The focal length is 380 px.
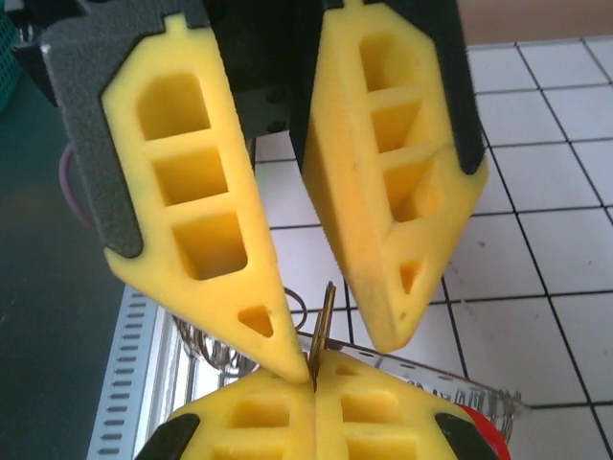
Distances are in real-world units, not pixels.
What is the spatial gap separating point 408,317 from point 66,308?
1.394ft

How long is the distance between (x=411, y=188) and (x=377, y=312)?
25 millimetres

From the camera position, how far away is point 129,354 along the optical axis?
365 millimetres

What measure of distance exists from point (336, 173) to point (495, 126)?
1.633ft

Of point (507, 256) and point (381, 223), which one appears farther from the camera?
point (507, 256)

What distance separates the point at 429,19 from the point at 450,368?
339mm

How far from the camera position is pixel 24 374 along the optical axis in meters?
0.358

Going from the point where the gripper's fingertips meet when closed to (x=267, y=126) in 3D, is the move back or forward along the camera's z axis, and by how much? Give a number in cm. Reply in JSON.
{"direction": "forward", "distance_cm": 2.9}

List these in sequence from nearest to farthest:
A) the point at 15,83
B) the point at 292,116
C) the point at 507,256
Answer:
the point at 292,116 → the point at 507,256 → the point at 15,83

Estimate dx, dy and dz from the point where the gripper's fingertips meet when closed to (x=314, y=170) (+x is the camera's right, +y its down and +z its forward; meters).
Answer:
(0.000, -0.051, 0.004)

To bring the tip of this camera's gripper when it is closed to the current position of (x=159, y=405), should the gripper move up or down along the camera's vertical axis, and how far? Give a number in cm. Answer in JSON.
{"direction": "down", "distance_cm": 12.1}

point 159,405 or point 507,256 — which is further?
point 507,256

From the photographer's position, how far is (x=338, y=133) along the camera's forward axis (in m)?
0.072

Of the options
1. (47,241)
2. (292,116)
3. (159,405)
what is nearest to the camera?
(292,116)

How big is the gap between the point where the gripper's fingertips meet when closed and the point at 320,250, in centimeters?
32.1

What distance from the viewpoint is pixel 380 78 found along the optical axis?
0.074m

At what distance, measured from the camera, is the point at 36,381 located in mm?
354

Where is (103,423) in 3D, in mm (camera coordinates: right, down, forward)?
(-181, 169, 335)

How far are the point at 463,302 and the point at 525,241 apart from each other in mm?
106

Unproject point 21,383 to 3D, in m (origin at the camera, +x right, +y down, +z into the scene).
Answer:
(-0.269, 0.142, 0.354)

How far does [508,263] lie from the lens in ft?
1.293

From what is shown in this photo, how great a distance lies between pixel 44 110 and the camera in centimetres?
54.7

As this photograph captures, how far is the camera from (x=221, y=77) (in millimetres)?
62

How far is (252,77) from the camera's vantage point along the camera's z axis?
10.2cm

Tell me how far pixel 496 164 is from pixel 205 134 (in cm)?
47.7

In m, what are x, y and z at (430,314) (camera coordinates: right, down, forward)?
(0.122, 0.079, 0.370)
